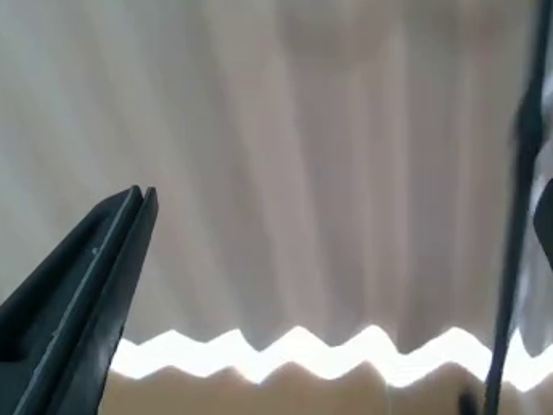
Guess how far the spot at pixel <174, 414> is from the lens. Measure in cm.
about 127.0 cm
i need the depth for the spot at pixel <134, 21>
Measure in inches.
about 31.0 in
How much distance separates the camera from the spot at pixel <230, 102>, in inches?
about 34.0 in
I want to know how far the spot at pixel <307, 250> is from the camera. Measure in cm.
about 106.8 cm
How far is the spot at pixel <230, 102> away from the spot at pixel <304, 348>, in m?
about 0.697 m
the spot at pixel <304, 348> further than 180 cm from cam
no
